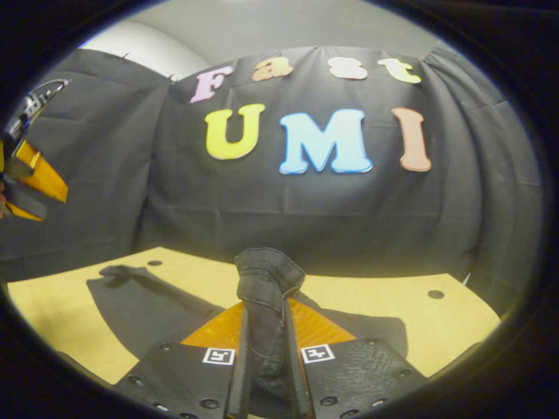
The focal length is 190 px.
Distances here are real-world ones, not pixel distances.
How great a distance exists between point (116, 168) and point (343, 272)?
126.1cm

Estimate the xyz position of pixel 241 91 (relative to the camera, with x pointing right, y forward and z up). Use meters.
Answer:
(-0.184, 0.780, 0.707)

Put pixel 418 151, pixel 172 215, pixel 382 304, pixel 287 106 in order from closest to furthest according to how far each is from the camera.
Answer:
pixel 382 304, pixel 418 151, pixel 287 106, pixel 172 215

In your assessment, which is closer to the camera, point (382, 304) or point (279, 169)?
point (382, 304)

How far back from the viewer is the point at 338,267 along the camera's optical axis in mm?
644

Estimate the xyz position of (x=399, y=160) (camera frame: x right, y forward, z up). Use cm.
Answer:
(46.3, 58.7, 21.2)

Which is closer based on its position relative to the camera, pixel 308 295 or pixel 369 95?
pixel 308 295

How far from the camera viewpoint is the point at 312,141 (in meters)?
0.670

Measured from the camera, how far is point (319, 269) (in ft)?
2.164

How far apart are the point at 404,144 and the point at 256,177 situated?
2.070 ft

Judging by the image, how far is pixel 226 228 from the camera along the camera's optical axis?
2.501 feet

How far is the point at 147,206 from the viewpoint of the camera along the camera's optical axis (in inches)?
35.41

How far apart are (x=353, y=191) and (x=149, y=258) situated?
804mm

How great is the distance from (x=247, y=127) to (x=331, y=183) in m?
0.464

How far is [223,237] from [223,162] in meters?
0.372

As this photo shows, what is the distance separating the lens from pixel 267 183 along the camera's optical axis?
721 mm

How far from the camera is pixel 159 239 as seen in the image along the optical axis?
2.857 ft

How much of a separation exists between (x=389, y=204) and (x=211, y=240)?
754 millimetres

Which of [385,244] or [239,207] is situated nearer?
[385,244]

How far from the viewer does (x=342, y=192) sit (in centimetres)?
64.1

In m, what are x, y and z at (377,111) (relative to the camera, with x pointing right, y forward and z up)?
(0.413, 0.598, 0.460)

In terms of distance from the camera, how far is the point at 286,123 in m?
0.701

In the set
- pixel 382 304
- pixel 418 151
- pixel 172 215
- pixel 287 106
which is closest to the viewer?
pixel 382 304
